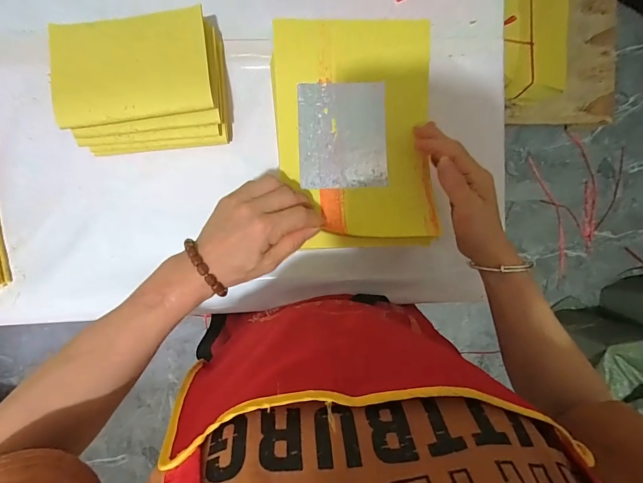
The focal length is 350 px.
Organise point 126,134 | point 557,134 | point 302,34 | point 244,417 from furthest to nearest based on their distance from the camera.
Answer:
point 557,134
point 126,134
point 302,34
point 244,417

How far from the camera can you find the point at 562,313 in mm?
1386

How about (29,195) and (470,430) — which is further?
(29,195)

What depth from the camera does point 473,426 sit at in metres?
0.17

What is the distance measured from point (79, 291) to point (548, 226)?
1.54 meters

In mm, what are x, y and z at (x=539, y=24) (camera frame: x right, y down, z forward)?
(646, -643, 1070)

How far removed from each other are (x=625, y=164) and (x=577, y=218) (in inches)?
11.33

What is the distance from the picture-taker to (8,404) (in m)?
0.25

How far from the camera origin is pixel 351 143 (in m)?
0.37

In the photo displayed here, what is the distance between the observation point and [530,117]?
4.084 feet

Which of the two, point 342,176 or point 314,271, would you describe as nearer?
point 342,176

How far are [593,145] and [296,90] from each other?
4.887ft

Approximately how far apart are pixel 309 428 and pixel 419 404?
60mm

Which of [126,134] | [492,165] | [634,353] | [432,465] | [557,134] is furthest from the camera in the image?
[557,134]

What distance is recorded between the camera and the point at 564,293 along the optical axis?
1432mm

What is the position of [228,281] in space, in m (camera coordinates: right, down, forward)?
(-0.079, 0.034, 0.298)

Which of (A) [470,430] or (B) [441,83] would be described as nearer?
(A) [470,430]

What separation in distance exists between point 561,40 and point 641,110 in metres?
0.64

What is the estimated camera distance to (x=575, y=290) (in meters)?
1.44

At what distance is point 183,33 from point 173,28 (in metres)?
0.01

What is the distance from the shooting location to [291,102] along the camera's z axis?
1.183ft

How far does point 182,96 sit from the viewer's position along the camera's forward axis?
0.36m

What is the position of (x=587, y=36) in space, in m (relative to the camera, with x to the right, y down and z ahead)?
(0.923, -0.711, 1.251)
